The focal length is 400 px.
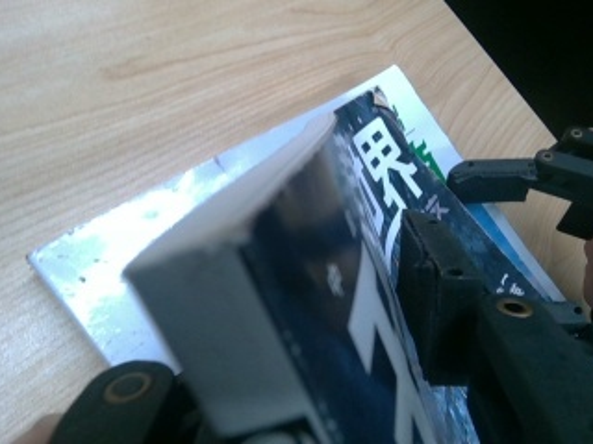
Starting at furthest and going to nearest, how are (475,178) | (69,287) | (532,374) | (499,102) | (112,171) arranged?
1. (499,102)
2. (475,178)
3. (112,171)
4. (69,287)
5. (532,374)

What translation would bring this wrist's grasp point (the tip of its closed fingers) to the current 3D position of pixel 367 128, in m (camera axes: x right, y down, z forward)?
(0.014, -0.049, 0.066)

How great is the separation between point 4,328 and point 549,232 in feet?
0.98

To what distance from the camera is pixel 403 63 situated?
260 mm

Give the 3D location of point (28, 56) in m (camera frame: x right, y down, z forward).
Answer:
(-0.098, -0.061, 0.155)

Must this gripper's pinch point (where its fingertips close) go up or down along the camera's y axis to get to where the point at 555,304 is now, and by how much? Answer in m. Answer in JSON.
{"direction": "down", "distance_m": 0.022}

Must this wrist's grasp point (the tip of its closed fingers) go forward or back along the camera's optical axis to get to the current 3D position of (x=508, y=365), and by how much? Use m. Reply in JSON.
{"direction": "back", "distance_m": 0.057}

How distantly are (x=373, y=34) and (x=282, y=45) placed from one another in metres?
0.08

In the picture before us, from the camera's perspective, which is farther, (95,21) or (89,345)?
(95,21)

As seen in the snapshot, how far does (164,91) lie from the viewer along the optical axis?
0.570ft

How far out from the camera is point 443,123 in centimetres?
25.7

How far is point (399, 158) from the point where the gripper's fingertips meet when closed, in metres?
0.08

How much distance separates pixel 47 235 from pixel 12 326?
2.9 cm

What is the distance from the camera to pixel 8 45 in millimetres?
153

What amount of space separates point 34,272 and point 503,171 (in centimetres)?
18.8

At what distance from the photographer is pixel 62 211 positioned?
140 millimetres

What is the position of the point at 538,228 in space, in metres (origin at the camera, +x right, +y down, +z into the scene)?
(0.167, 0.004, 0.263)

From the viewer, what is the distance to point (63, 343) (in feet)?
0.41

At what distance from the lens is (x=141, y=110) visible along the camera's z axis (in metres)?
0.17

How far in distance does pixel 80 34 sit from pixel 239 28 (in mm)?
74

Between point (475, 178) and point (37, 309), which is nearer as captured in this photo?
point (37, 309)

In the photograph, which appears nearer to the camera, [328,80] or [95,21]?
[95,21]

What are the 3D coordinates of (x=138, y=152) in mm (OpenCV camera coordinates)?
(-60, -27, 159)

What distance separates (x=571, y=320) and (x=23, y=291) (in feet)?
0.59

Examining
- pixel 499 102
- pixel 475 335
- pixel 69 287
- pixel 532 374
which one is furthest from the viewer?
pixel 499 102

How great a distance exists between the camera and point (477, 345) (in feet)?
0.23

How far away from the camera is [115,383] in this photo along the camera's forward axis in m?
0.06
